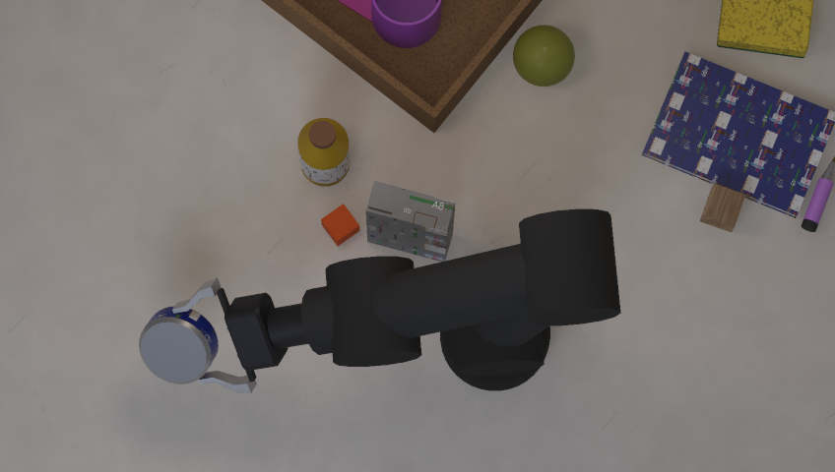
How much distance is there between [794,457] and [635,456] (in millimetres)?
183

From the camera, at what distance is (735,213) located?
3.819 m

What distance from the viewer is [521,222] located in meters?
3.435

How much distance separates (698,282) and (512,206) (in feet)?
0.772

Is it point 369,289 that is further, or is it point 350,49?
point 350,49

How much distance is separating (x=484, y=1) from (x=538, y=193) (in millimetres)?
240

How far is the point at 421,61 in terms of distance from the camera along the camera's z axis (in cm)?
389.1

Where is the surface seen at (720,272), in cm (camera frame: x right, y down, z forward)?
(35.4, 4.3, 384.5)

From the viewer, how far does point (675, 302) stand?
151.11 inches

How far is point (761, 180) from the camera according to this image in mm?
3852

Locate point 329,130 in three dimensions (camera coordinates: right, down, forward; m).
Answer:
(-0.100, -0.120, 3.724)

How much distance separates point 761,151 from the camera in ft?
12.661

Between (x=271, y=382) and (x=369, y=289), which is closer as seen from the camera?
(x=369, y=289)

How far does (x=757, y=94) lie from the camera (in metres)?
3.873

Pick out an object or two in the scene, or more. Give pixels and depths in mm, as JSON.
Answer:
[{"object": "marker", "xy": [819, 199], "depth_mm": 3845}, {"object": "bottle", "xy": [324, 151], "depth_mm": 3742}]

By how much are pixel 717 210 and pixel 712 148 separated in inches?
3.28

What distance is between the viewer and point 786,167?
385.6cm
